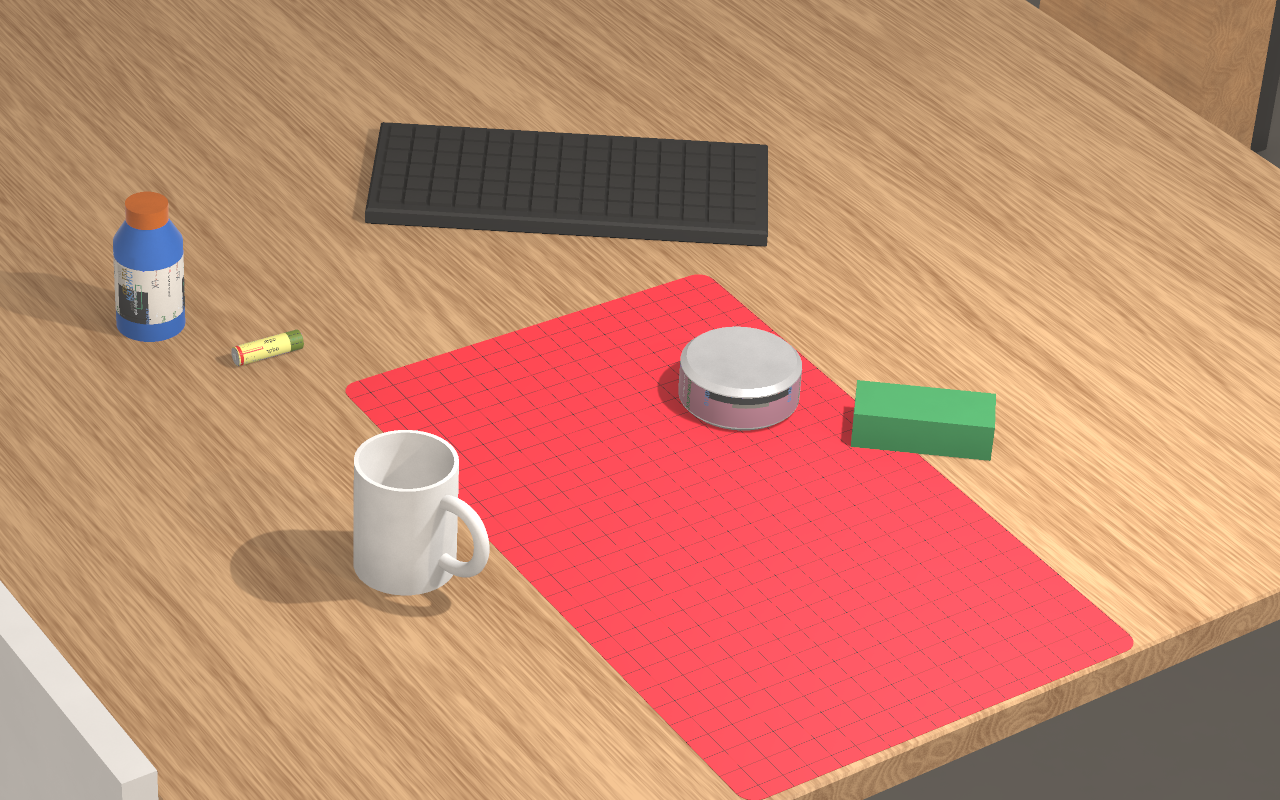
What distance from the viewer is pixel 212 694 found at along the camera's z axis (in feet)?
7.022

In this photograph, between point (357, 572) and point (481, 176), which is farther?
point (481, 176)

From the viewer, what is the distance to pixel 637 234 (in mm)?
2590

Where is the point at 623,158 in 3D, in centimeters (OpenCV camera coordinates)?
(-1.3, -18.5, 265.7)

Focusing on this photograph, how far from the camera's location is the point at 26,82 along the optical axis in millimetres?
2739

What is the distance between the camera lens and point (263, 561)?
2.252 metres

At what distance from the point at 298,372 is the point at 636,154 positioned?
1.223ft

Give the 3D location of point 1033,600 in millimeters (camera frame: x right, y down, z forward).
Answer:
(256, 131, 2259)

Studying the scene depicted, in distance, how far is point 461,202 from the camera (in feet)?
8.508

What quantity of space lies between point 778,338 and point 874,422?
103 mm

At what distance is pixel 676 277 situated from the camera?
2555 millimetres

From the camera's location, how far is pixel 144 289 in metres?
2.426

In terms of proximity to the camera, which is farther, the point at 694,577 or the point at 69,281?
the point at 69,281

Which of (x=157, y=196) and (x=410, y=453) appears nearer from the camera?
(x=410, y=453)

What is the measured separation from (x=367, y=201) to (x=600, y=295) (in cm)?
20.1

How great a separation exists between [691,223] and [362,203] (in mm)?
250

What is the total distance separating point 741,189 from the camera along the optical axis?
2629 millimetres
